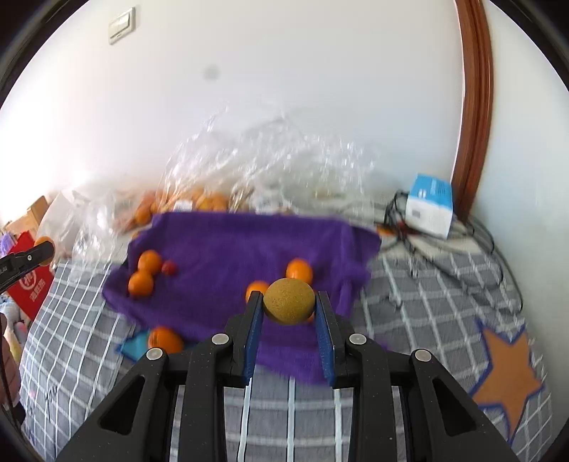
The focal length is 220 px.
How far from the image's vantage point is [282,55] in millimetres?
303

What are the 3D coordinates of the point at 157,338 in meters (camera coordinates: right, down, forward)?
(-0.137, 0.101, 0.182)

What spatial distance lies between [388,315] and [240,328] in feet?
0.641

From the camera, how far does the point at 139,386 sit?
4.7 centimetres

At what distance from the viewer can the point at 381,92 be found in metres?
0.332

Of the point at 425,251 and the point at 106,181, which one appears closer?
the point at 425,251

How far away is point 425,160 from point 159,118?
61.4 cm

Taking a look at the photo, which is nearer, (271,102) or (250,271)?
(250,271)

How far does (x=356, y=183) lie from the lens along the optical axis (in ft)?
1.235

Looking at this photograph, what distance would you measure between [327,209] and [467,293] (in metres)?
0.269

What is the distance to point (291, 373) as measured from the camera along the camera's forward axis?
179mm

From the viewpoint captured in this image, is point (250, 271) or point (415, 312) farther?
point (250, 271)

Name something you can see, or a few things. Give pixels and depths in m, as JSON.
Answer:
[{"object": "small red fruit", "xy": [170, 267], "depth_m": 0.281}, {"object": "purple cloth", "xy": [228, 231], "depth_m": 0.350}, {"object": "dull brown-yellow round fruit", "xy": [290, 301], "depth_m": 0.108}]

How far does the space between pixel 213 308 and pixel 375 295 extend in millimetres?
195

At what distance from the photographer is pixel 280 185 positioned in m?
0.378

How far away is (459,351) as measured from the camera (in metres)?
0.167

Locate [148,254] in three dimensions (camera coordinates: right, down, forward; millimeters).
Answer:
(-211, 20, 282)

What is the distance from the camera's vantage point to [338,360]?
67 millimetres
